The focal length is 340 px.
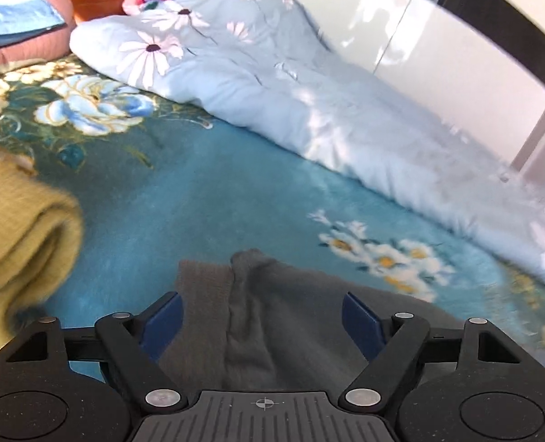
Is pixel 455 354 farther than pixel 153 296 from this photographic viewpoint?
No

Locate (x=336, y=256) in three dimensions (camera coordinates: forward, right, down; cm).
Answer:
(37.5, 7.2, 4.0)

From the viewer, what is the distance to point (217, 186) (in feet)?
1.269

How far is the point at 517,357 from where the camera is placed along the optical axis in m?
0.067

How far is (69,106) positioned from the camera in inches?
15.87

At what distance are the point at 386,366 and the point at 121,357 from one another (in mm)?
65

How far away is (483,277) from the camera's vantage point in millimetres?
467

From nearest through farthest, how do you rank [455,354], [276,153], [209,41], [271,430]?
[271,430], [455,354], [276,153], [209,41]

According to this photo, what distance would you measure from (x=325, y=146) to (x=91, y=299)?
1.332 feet

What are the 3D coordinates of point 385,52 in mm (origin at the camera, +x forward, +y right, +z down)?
(1519, 588, -870)

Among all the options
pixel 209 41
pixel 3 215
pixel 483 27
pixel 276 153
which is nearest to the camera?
pixel 3 215

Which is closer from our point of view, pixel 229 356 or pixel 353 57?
pixel 229 356

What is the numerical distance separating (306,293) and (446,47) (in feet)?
5.750

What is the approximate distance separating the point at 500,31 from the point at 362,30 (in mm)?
783

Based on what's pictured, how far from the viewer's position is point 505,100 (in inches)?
58.45

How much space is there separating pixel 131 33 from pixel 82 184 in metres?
0.378

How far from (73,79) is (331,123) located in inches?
17.30

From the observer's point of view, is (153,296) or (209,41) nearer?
(153,296)

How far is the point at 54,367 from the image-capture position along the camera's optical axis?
62 mm

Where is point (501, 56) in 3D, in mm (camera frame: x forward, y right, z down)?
(1361, 1247, -890)

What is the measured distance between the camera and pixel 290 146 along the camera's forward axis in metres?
0.517

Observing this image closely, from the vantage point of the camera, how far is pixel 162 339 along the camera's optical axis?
111 millimetres

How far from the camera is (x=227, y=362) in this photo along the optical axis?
19.8cm
